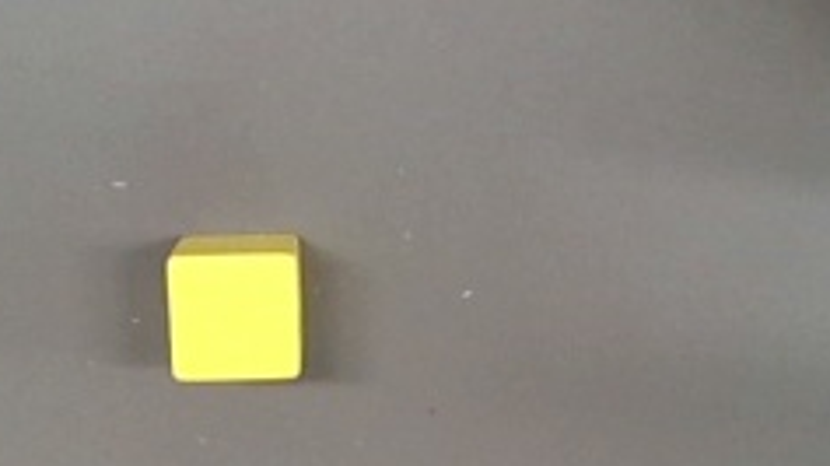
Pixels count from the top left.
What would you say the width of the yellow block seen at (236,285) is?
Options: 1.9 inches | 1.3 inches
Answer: 1.9 inches
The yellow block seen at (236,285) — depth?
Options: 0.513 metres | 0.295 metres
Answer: 0.513 metres
